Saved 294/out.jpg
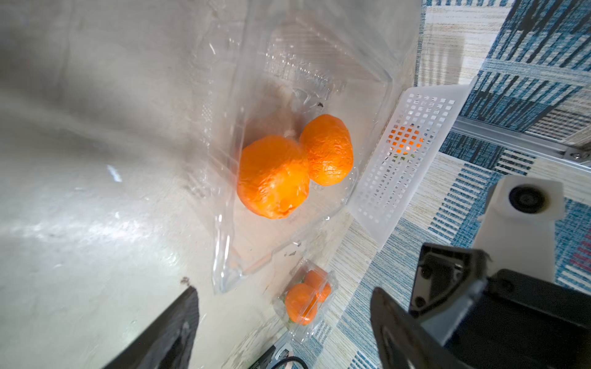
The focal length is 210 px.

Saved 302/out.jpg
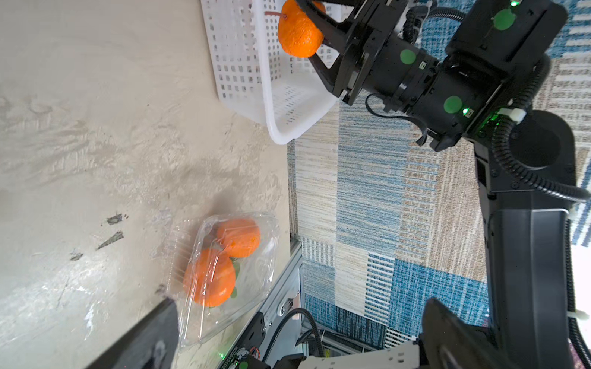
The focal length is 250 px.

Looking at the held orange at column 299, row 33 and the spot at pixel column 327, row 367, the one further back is the spot at pixel column 327, row 367.
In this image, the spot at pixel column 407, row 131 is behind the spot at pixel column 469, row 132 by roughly 25.0 cm.
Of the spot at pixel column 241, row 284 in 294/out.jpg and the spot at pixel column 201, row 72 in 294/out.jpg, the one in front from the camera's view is the spot at pixel column 201, row 72 in 294/out.jpg.
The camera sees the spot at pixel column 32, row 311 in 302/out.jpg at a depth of 20.7 cm.
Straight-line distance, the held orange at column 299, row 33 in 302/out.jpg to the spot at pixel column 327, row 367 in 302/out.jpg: 43.0 cm.
